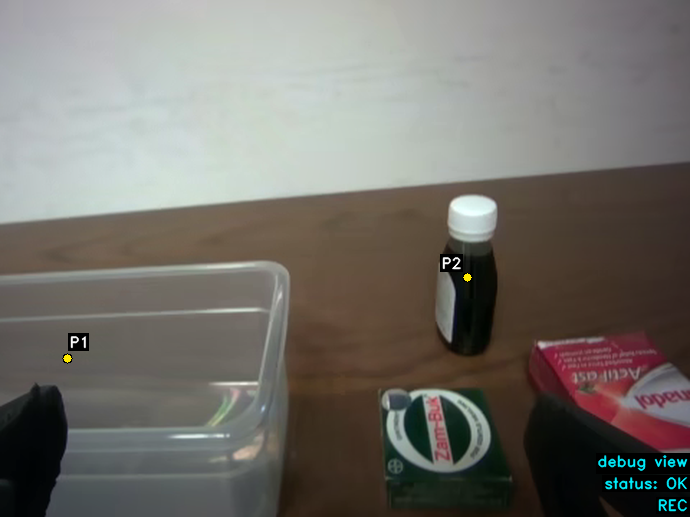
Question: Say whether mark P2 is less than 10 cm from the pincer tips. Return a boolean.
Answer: false

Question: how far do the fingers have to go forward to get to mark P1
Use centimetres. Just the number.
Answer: 20.5

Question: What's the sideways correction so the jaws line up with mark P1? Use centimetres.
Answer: left 16.7

